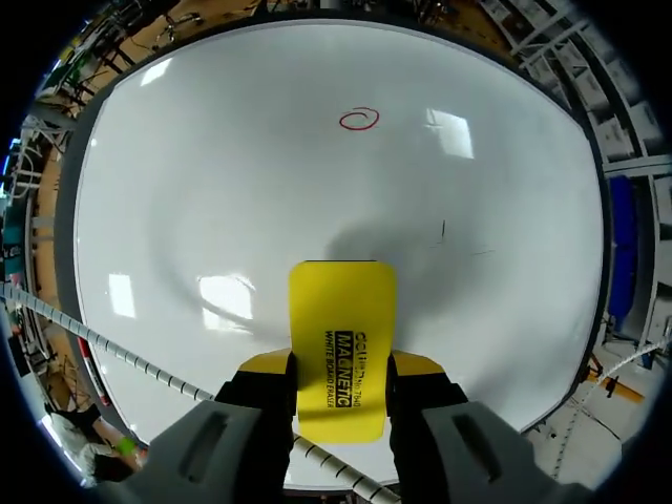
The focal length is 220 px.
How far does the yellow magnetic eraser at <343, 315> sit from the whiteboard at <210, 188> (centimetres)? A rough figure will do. ~14 centimetres
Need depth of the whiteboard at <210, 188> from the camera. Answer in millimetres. 145 millimetres.
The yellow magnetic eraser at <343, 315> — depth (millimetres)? 98 millimetres, roughly.
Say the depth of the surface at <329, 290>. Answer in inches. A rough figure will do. It's about 4 inches away.
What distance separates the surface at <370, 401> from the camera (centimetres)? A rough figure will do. 10 centimetres from the camera.
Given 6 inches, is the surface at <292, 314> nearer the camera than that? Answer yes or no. Yes.
